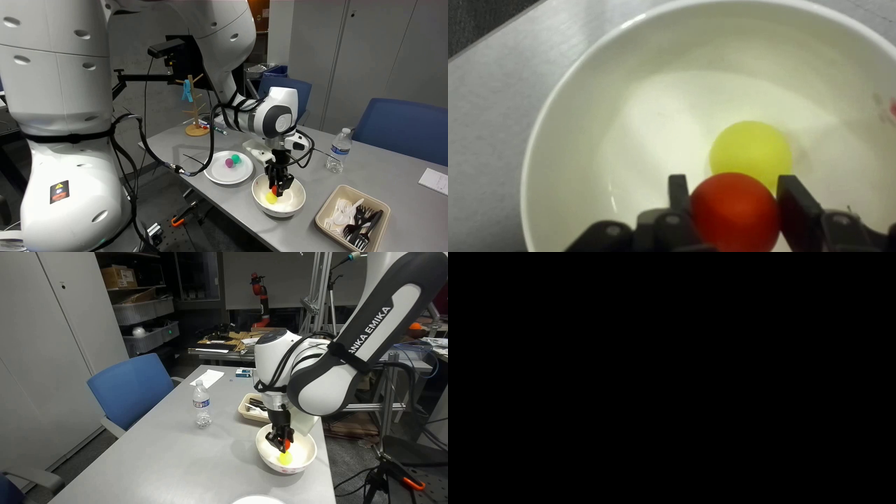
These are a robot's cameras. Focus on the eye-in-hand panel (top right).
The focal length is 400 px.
Relative to the camera, the red ball at x=734, y=221 sits at a depth of 0.150 metres.
In the real scene, the red ball at x=734, y=221 and the surface at x=546, y=160 are separated by 0.095 metres, point to point.
The surface at x=513, y=96 sits 0.248 metres from the camera.
The image puts the surface at x=546, y=160 at a depth of 0.190 metres.
The depth of the surface at x=510, y=5 is 1.093 metres.
From the viewpoint of this photo, the surface at x=731, y=169 is 0.188 metres away.
